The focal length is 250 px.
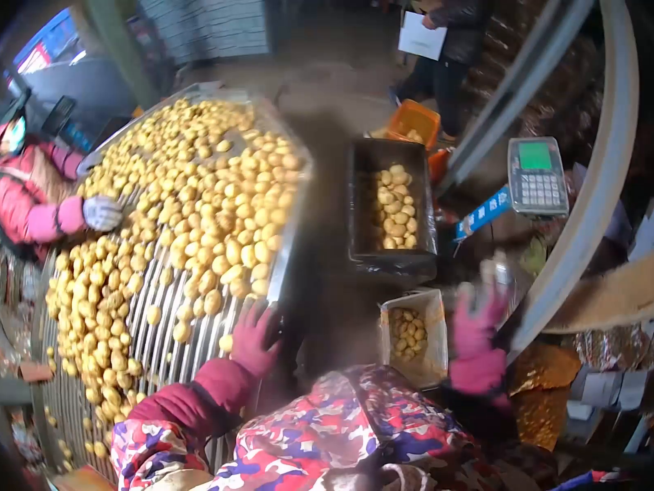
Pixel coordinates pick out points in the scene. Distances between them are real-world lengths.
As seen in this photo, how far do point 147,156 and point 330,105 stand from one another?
1.799 m

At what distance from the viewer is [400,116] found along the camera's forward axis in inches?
46.91

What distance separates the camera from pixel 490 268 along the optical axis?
332mm

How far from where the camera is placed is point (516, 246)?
1353mm

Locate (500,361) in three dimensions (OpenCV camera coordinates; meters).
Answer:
(0.290, 0.195, 0.313)

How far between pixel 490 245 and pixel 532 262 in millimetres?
351

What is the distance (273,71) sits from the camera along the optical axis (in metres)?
1.768

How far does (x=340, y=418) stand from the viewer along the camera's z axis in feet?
0.791

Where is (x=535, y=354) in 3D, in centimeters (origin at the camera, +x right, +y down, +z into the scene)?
(118.7, 62.6, 95.3)

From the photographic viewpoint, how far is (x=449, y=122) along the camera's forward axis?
157.7 centimetres

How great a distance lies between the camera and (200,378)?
349 mm

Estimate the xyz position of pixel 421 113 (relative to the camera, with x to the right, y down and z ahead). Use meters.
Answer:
(0.490, -0.687, 1.110)

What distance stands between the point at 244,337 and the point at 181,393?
0.546 ft

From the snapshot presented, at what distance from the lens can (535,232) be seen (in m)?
1.215

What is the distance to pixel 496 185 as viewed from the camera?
1.265m
